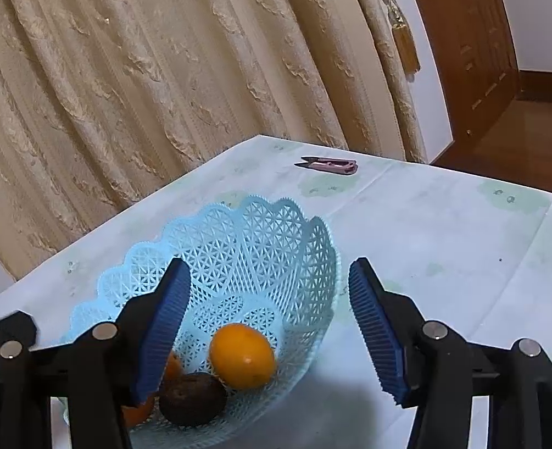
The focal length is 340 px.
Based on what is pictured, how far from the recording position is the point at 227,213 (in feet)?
0.940

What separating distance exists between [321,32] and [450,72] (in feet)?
2.884

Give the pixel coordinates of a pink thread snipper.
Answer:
(328, 164)

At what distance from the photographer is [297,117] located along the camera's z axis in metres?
0.851

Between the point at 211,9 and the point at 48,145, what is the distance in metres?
0.484

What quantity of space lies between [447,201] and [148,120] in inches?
24.85

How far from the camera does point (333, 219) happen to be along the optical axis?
30.5cm

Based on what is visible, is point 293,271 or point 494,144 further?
point 494,144

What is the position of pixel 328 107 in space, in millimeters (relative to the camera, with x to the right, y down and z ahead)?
(140, -302, 839)

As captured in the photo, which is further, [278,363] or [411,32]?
[411,32]

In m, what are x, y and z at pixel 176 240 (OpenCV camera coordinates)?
(-0.090, 0.016, 0.297)

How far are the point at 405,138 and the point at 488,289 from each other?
896 mm

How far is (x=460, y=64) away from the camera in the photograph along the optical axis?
51.82 inches

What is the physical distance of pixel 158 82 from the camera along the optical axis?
0.605m

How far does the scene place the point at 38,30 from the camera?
435mm

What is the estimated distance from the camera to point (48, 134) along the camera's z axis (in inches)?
24.00

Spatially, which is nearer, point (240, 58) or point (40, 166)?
point (40, 166)

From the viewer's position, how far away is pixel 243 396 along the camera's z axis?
0.176 m
